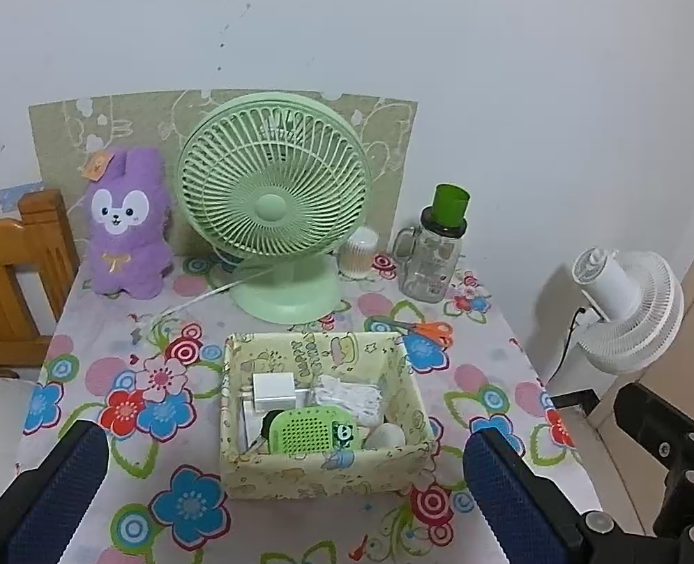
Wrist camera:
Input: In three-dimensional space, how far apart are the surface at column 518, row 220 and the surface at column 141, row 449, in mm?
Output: Straight-line distance, the surface at column 518, row 220 to the surface at column 141, row 449: 787 millimetres.
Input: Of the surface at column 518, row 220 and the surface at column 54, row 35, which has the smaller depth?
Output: Of the surface at column 518, row 220 and the surface at column 54, row 35, the shallower in depth is the surface at column 54, row 35.
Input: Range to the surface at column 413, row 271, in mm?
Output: The estimated depth of the surface at column 413, row 271 from the camera is 674 millimetres.
